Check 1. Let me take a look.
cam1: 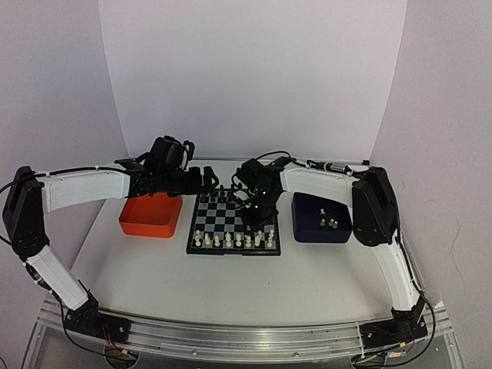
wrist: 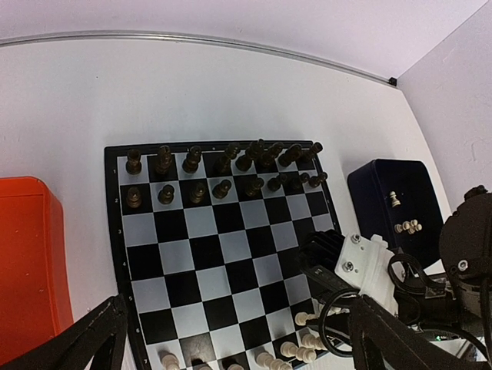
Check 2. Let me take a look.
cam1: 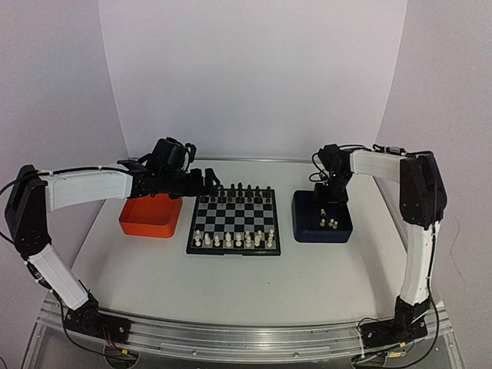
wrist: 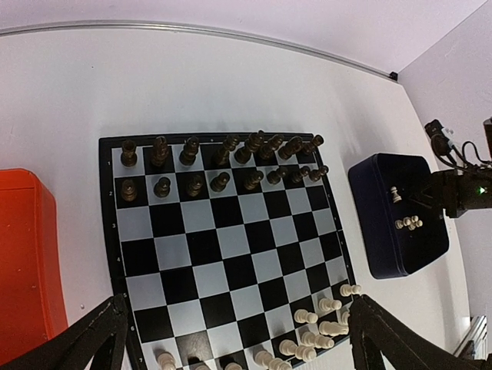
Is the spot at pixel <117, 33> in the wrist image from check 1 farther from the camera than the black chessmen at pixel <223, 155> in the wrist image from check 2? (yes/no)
Yes
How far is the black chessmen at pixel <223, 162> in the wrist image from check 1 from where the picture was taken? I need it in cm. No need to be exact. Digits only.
29
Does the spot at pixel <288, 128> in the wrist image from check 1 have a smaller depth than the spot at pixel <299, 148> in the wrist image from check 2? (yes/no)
No
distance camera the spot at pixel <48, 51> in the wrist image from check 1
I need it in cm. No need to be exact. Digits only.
28
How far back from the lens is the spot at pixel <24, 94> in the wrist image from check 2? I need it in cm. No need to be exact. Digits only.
24
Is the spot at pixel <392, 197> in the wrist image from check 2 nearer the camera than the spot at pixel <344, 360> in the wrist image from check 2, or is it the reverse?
spot at pixel <344, 360> in the wrist image from check 2
